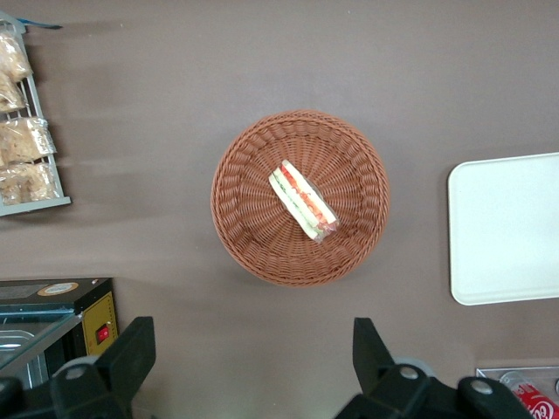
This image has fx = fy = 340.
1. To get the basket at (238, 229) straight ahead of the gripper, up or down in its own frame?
Down.
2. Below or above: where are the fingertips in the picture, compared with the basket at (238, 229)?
Below.
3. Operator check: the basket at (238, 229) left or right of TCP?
Left.
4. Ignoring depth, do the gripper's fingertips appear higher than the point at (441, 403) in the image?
Yes.
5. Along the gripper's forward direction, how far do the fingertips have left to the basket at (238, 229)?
Approx. 43.7 centimetres.
